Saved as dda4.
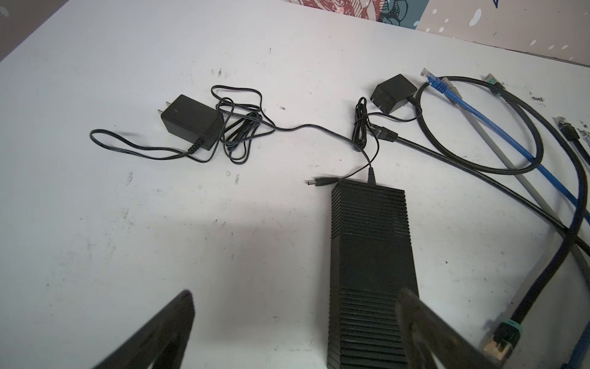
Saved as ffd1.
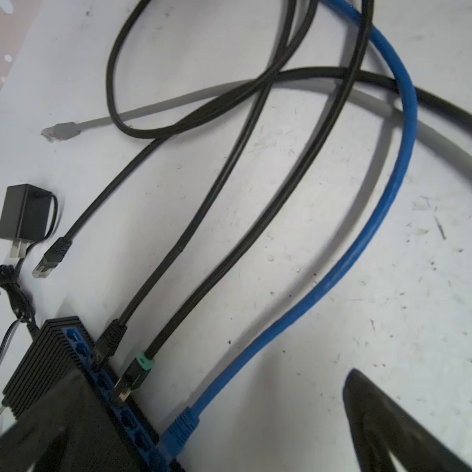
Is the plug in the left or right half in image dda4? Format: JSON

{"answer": "left"}

